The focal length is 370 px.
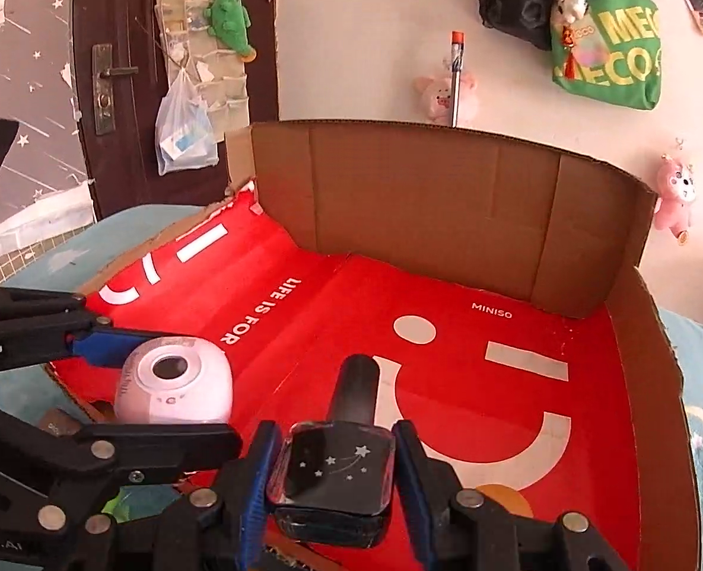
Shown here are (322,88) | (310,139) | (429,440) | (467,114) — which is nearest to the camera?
(429,440)

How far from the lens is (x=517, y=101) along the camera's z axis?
0.92 meters

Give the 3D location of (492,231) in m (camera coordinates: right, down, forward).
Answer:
(0.115, -0.047, 0.280)

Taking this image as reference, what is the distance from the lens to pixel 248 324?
0.27 m

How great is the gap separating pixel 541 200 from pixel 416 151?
0.11 meters

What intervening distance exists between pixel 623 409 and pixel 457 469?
0.11 m

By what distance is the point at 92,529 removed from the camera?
5.0cm

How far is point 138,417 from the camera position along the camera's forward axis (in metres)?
0.10

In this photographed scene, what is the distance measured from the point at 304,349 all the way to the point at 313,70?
1.27 metres

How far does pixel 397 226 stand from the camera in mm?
318

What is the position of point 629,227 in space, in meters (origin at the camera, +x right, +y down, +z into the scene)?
(0.214, -0.053, 0.219)

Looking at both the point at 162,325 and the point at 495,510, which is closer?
the point at 495,510

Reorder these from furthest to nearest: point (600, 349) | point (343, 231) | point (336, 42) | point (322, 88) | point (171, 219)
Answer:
1. point (322, 88)
2. point (336, 42)
3. point (171, 219)
4. point (343, 231)
5. point (600, 349)

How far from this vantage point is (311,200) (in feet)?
1.12

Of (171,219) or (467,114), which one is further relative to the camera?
(467,114)

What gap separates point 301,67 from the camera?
1.19m

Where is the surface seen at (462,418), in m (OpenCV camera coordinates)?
(0.065, 0.075, 0.193)

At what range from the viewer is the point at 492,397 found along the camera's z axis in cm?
20.7

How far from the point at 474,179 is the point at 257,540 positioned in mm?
274

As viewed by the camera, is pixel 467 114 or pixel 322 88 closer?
pixel 467 114

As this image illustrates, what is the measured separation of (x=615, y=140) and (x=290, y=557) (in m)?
1.21

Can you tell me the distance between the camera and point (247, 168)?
0.34 meters

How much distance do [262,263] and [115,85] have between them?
0.83 meters
